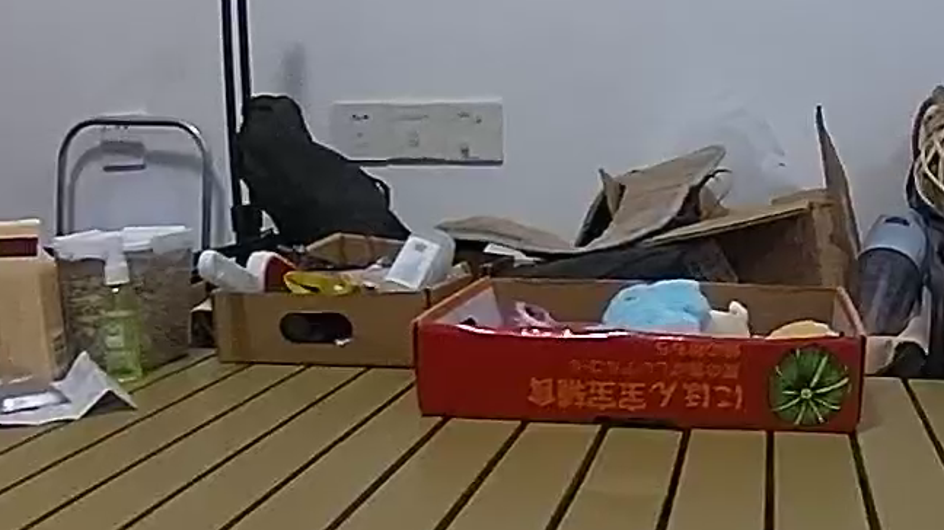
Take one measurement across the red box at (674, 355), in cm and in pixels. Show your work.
True size ~ 32.6 cm
Endpoints: (415, 348), (863, 361)
Size in pixels = sqrt((863 - 415)**2 + (361 - 348)**2) = 448 px
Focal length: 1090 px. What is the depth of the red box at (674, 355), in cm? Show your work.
Distance = focal length * true size / size in pixels = 1090 * 32.6 / 448 = 79.3 cm
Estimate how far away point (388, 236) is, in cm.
136.4
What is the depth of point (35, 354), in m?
0.89
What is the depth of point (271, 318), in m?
0.97
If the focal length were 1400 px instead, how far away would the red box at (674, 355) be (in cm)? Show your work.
Distance = focal length * true size / size in pixels = 1400 * 32.6 / 448 = 101.9 cm
